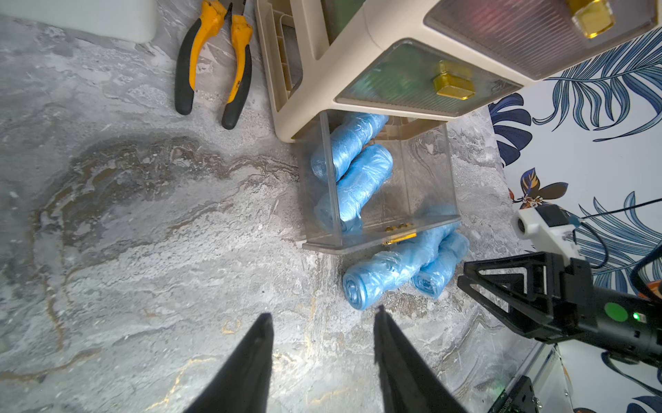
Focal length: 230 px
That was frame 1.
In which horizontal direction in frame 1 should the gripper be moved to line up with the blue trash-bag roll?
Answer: Right.
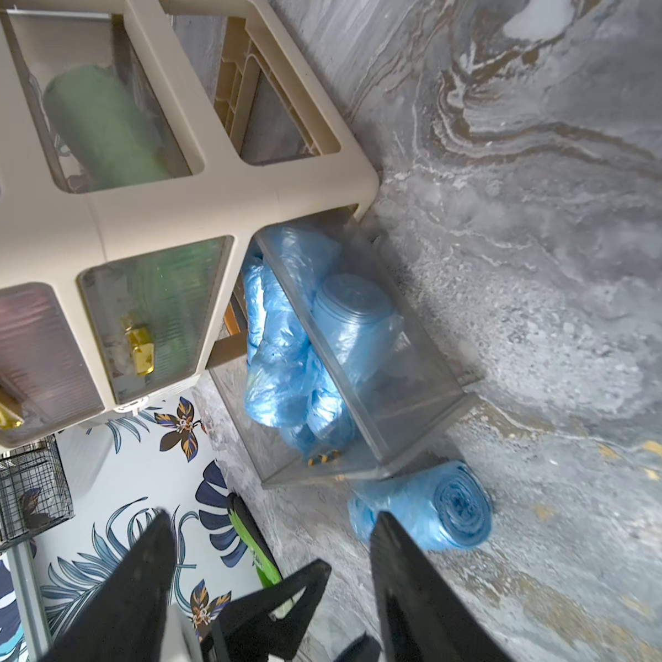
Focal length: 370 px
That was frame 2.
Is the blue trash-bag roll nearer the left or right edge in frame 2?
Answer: Right.
